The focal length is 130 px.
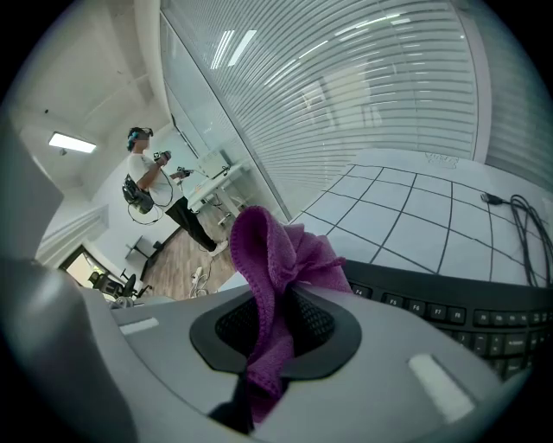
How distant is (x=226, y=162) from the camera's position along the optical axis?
1.367 metres

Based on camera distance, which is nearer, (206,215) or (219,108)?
(219,108)

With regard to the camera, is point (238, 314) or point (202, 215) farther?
point (202, 215)

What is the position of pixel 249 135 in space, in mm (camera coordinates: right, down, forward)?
(-198, -586, 800)

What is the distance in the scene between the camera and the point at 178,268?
192.8 cm

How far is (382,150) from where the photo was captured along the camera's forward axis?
0.273 meters

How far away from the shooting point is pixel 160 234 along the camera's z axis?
299.3 cm

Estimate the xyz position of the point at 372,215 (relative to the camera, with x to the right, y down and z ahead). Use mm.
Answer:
(136, -7, 163)

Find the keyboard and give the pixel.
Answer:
(449, 316)

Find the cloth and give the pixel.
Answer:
(276, 260)

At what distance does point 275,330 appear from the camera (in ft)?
0.281

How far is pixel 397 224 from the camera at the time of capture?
0.436ft

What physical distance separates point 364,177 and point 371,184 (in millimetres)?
30

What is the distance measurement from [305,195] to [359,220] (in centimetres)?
68.4

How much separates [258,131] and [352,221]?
780 mm

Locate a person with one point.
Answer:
(147, 187)

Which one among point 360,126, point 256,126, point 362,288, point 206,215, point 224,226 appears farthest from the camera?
point 206,215

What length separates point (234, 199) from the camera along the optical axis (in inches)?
88.23

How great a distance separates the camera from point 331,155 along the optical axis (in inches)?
18.69

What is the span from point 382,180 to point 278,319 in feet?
0.888
